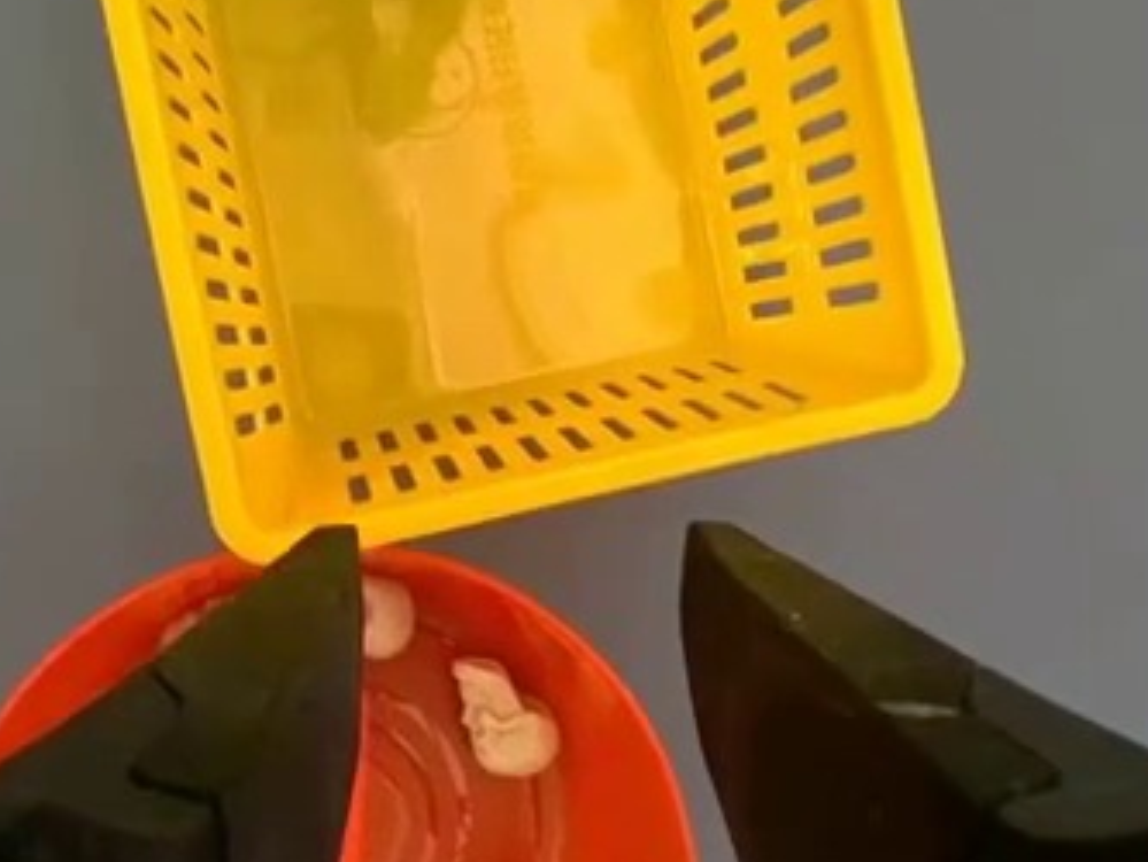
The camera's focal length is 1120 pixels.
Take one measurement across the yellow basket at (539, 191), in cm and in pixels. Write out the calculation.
Actual size ≈ 11.3 cm
Edge pixels: (139, 178), (899, 25)
Apparent size = √((899 - 139)² + (178 - 25)²) = 775 px
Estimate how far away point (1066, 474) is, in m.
0.225
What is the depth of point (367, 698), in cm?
21.3
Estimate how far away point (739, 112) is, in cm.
20.2
